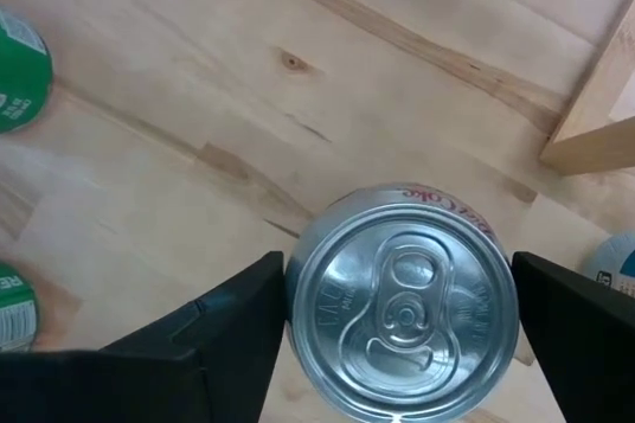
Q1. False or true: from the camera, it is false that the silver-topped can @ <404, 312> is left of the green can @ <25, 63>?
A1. true

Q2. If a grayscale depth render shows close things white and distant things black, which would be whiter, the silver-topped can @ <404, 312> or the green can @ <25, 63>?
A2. the silver-topped can

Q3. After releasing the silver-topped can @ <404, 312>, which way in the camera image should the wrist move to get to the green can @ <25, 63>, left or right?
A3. left

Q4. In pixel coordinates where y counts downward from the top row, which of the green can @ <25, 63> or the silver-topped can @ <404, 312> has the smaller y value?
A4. the green can

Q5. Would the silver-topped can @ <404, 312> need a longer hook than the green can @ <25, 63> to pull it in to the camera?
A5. no

